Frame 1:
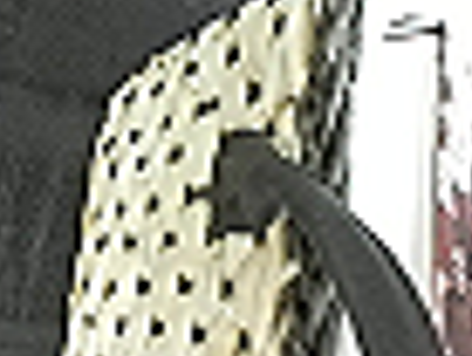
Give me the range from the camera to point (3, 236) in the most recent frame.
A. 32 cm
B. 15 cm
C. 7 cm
A.

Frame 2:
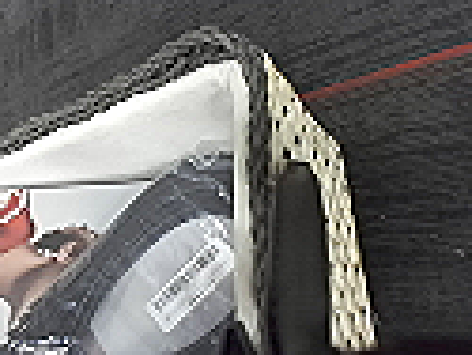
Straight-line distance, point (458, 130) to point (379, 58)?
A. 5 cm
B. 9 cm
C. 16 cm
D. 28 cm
B.

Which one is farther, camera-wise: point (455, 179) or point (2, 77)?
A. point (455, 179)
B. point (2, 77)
B.

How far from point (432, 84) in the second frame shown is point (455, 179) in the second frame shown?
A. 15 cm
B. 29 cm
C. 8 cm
C.

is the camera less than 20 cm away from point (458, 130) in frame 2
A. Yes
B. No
B.

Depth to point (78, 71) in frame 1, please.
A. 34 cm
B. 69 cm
A.

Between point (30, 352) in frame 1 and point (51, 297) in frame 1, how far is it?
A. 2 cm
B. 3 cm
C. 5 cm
B.

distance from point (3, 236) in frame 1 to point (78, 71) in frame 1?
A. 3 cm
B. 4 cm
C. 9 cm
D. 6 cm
C.

